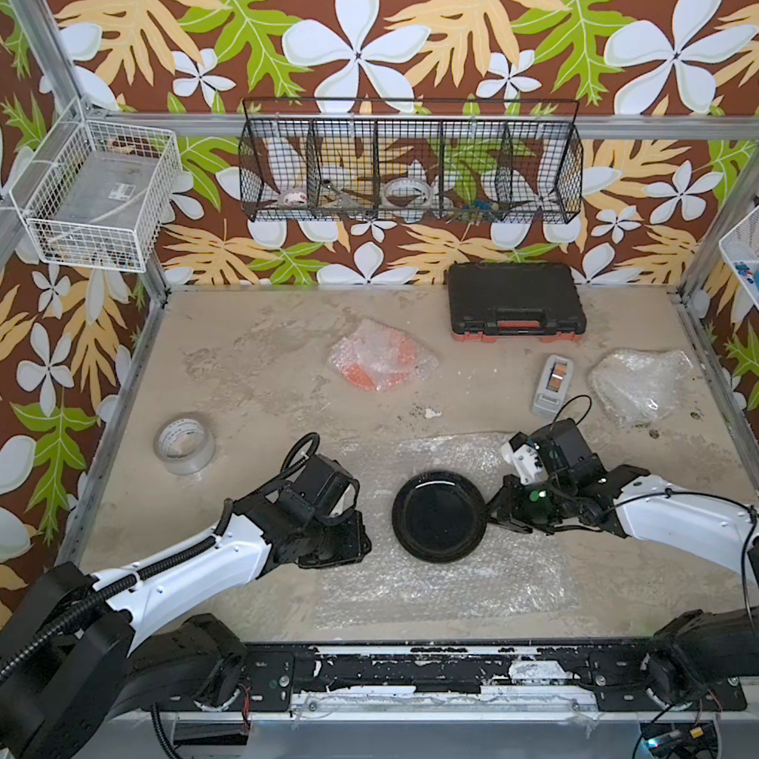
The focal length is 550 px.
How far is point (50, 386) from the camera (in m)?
0.88
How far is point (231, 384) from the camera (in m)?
1.07
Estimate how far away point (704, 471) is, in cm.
95.9
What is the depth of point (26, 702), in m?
0.42
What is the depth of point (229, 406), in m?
1.04
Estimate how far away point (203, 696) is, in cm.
63.7
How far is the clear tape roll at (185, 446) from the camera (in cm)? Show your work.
Physical span ≈ 10.0 cm
Opposite edges: (185, 417), (185, 474)
Span in pixels = 474 − 417 = 57 px
Distance from the camera = focal length × physical span / span in pixels = 550 × 10.0 / 57 = 96.5 cm
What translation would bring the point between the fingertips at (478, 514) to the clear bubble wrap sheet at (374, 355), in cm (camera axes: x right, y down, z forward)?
-17.1, -24.7, 18.3
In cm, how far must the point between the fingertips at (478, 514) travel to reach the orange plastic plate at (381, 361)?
32.9
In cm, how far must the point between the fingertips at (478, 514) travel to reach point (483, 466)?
9.9
